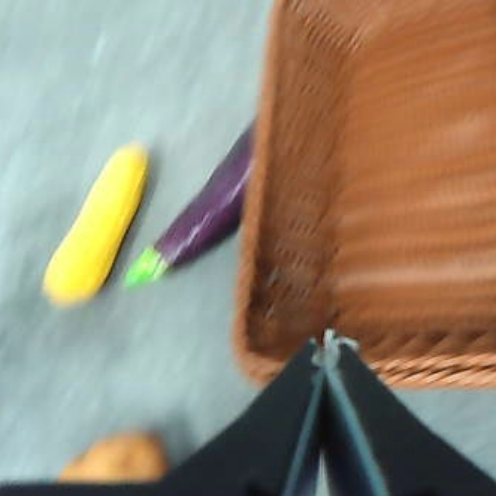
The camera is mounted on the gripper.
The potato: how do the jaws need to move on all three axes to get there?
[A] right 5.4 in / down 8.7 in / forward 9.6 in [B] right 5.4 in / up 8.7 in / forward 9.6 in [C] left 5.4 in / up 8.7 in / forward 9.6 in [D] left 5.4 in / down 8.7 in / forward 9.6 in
D
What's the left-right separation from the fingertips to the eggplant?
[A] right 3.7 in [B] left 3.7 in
B
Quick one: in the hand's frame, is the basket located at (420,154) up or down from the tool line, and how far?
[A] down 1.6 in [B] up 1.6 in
A
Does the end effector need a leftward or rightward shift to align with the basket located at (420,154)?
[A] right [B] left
A
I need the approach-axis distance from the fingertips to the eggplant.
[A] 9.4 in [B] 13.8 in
B
